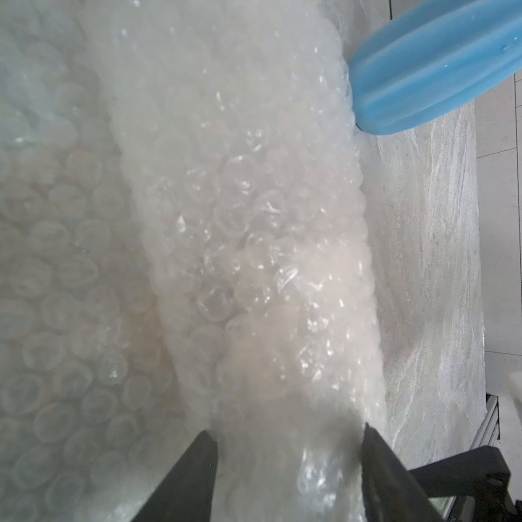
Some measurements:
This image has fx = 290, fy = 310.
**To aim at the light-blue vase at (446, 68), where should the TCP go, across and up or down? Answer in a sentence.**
That's 3.2 inches to the right and 4.2 inches up.

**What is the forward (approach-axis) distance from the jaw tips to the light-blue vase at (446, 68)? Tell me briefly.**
About 4.6 inches, forward only.

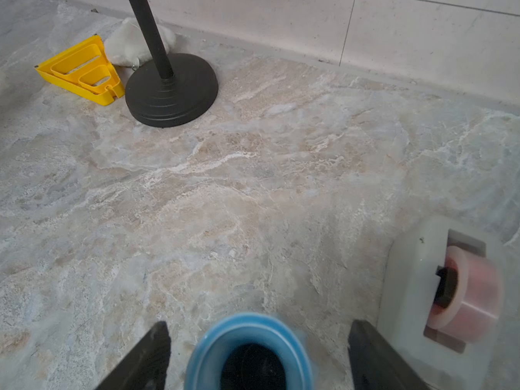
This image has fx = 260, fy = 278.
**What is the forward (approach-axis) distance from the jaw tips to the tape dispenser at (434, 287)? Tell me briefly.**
About 2.3 inches, forward only.

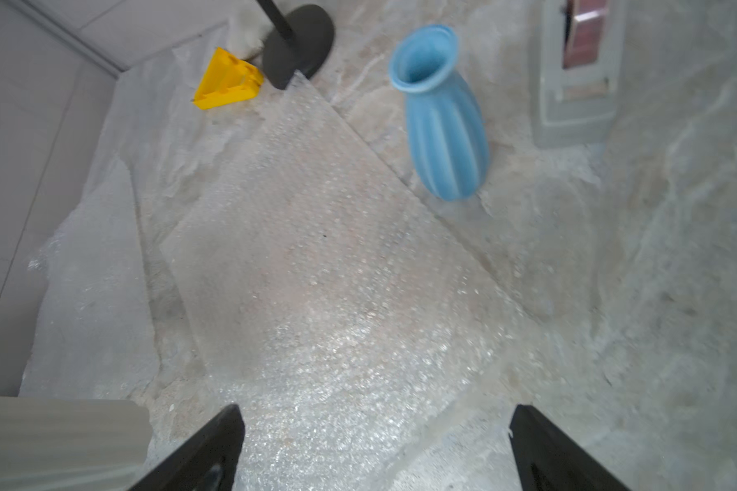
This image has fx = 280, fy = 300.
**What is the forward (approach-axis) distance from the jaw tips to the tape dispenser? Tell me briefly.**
About 7.4 inches, forward only.

